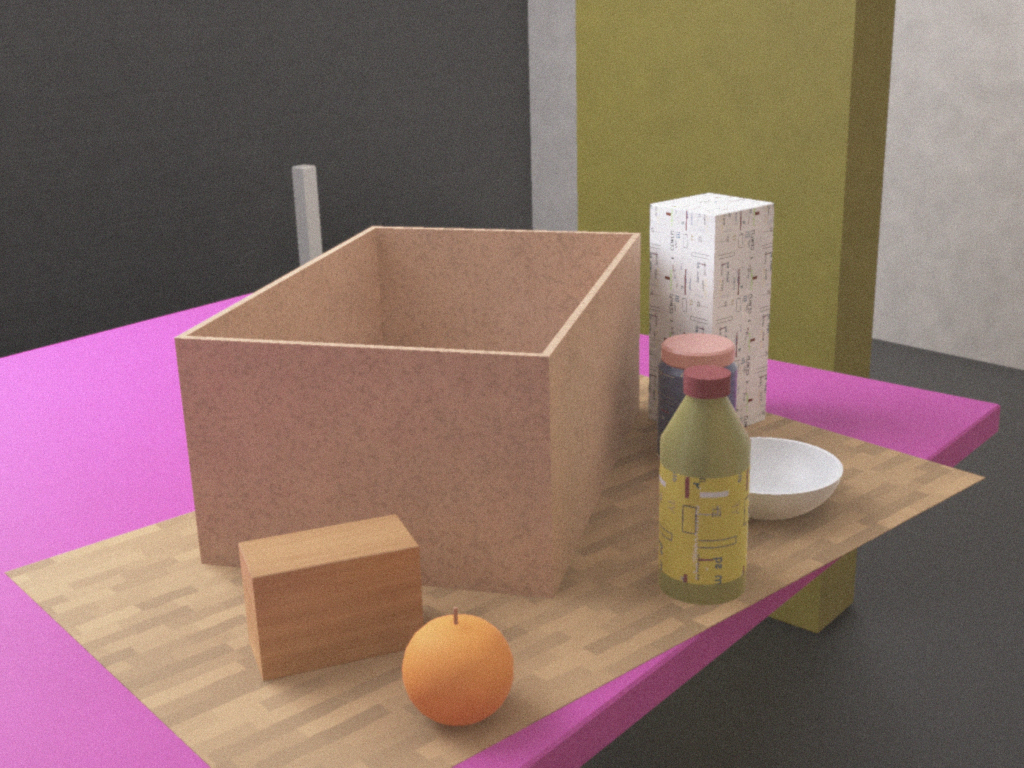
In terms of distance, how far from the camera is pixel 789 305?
2.147 metres

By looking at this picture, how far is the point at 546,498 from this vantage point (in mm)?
790

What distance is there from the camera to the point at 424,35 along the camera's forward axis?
4.557 m

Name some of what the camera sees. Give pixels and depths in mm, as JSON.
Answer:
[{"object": "block", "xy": [331, 595], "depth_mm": 726}]

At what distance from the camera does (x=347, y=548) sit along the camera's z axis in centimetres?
73.6

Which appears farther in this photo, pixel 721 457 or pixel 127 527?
pixel 127 527

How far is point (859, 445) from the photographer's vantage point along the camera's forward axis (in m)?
1.057

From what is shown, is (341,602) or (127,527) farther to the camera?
(127,527)

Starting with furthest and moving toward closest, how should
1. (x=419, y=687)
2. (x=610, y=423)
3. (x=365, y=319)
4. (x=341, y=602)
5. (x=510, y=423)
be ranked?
(x=365, y=319), (x=610, y=423), (x=510, y=423), (x=341, y=602), (x=419, y=687)

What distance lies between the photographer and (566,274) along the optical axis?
113.0 centimetres

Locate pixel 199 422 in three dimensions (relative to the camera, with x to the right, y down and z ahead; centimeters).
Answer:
(-21.6, 2.7, 83.8)

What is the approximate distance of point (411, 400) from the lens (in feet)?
2.599

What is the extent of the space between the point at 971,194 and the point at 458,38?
2.017 metres

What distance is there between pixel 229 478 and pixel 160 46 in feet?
10.951

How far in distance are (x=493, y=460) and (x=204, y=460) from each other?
0.210 meters

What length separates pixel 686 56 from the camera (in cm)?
215.1

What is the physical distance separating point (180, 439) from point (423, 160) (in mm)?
3680

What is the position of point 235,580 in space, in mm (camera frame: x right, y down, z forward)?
(-194, 138, 850)
